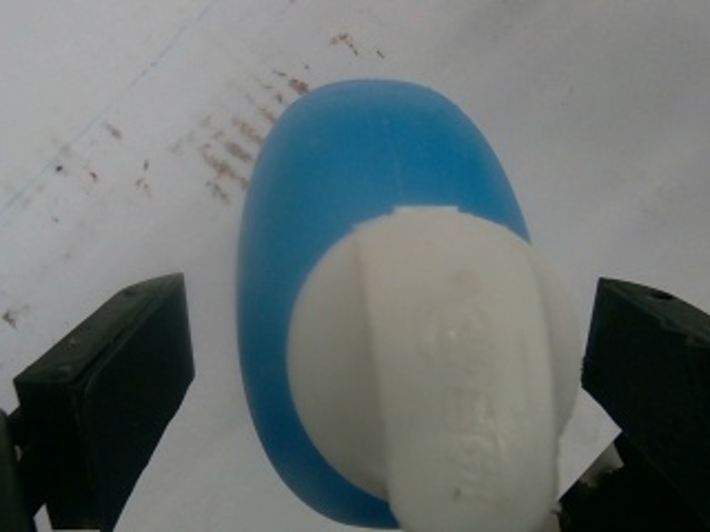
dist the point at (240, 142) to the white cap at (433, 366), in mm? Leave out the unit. 215
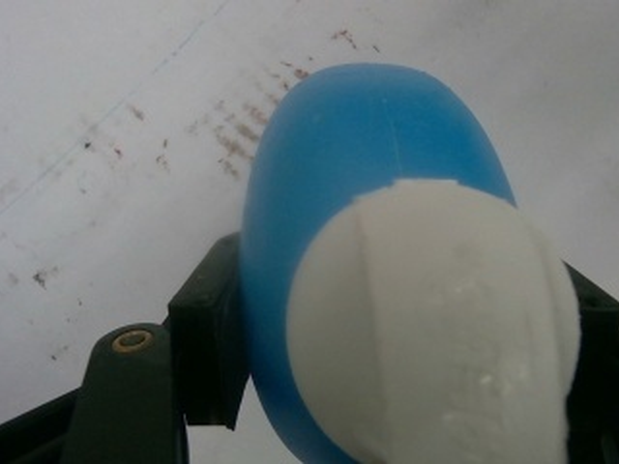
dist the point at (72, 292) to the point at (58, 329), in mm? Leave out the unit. 21
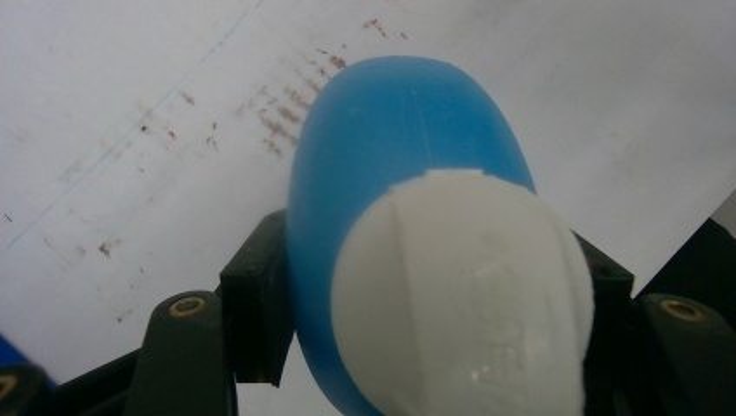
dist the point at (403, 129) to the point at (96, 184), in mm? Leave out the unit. 232
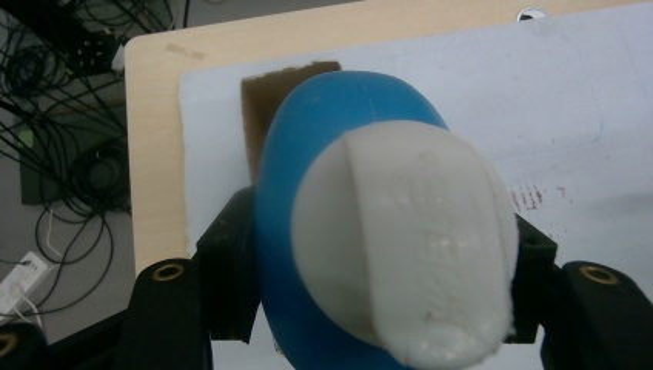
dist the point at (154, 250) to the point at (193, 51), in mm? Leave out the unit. 307
